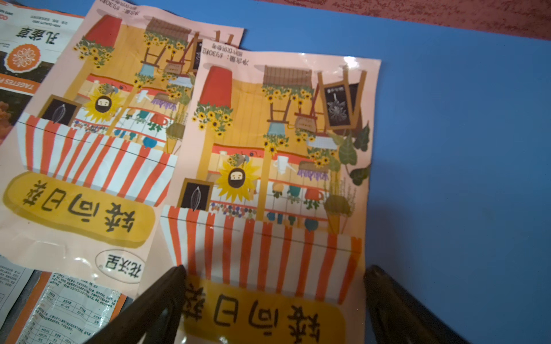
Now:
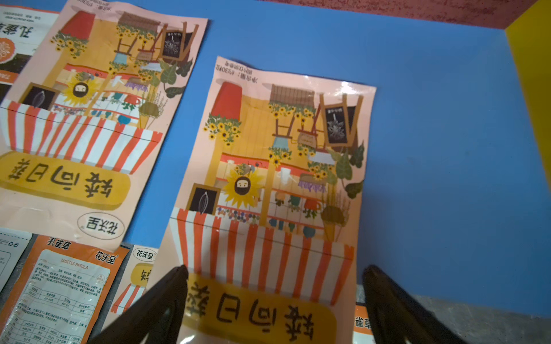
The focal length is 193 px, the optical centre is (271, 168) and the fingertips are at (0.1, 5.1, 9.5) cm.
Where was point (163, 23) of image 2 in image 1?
[194, 32]
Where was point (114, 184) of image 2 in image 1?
[136, 217]
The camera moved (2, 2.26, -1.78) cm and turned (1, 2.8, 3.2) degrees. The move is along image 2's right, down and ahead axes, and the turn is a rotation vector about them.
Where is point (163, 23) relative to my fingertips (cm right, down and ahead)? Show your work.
Match in image 1: (194, 32)
Lens distortion: small, but non-square pixels can throw off triangulation
Depth by eye ≈ 16.0 cm
Right of the camera ≈ -9.0 cm
Down from the camera ≈ -11.2 cm
From the fingertips = (right, down, depth) − fingertips = (-9.0, -11.2, 16.0) − (0.1, 5.1, 9.5) = (-9.1, -16.3, 6.5) cm
Between the fingers? no
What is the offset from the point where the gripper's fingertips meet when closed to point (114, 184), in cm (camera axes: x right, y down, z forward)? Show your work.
Match in image 1: (136, 217)
Lens distortion: small
Without the rotation = (136, 217) rotated by (-1, -2.8, -3.2) degrees = (124, 231)
Shift in y = 231 − 184 = 47 px
Pixels from centre = 231 − 168 = 63 px
Depth = (focal length × move down − pixels from centre × move ahead) / shift = (193 × 2.26 − 63 × (-1.78)) / 47 = (436.18 − (-112.14)) / 47 = 548.32 / 47 = 11.7 cm
Right of the camera = (x − centre x) × depth / focal length = (114 − 271) × 11.7 / 193 = -9.5 cm
Down from the camera = (y − centre y) × depth / focal length = (184 − 168) × 11.7 / 193 = 1.0 cm
From the fingertips = (right, down, depth) − fingertips = (-9.5, 1.0, 11.7) − (0.1, 5.1, 9.5) = (-9.6, -4.1, 2.2) cm
Between the fingers? no
